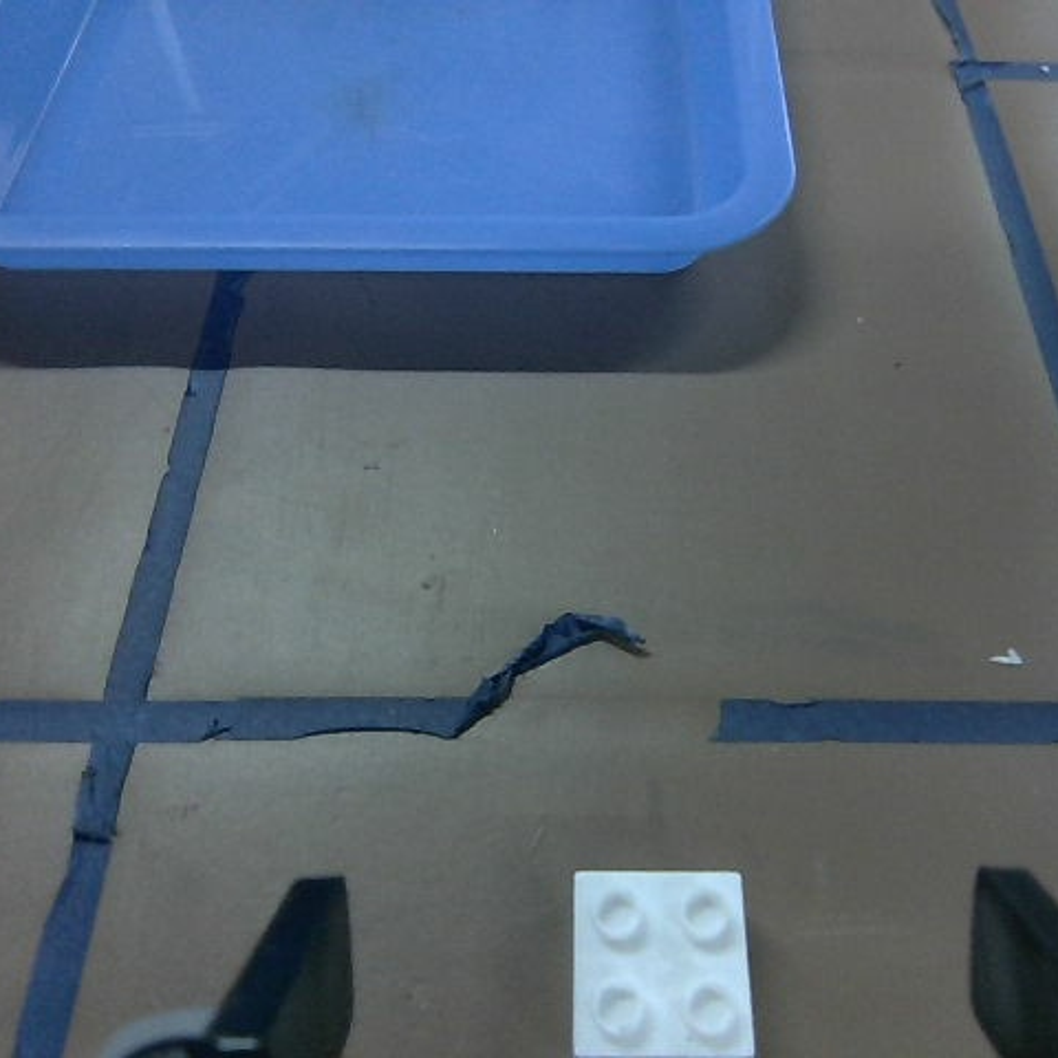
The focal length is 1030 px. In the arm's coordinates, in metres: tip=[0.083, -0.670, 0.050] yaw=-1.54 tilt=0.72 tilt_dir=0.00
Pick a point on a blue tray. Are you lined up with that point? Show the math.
Blue tray: at (62, 133)
Spot straight below the gripper: (642, 950)
Gap right in the picture ≈ -0.181 m
Gap up in the picture ≈ 0.265 m
Picture right, in the arm's axes = (cos(yaw), sin(yaw)) = (cos(-1.54), sin(-1.54)) = (0.031, -1.000)
Picture up, in the arm's axes = (-sin(yaw), cos(yaw)) = (1.000, 0.031)
Move = gap right × picture right + gap up × picture up = -0.181 × (0.031, -1.000) + 0.265 × (1.000, 0.031) = (0.259, 0.189) m
Target = tip + move = (0.083, -0.670) + (0.259, 0.189) = (0.342, -0.481) m
Length of the move = √(0.259² + 0.189²) = 0.321 m
Lined up (within 0.02 m)? 0.321 ≥ 0.02, so no
